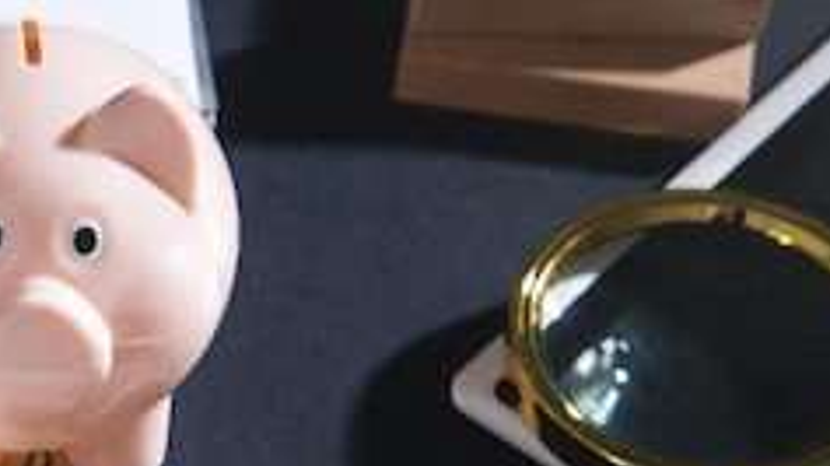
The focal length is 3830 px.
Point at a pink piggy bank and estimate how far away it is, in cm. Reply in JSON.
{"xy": [26, 250], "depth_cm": 66.2}
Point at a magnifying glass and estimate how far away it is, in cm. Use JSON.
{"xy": [719, 345], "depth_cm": 73.7}
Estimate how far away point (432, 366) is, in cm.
76.1
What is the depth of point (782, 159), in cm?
77.0
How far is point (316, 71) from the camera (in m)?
0.810
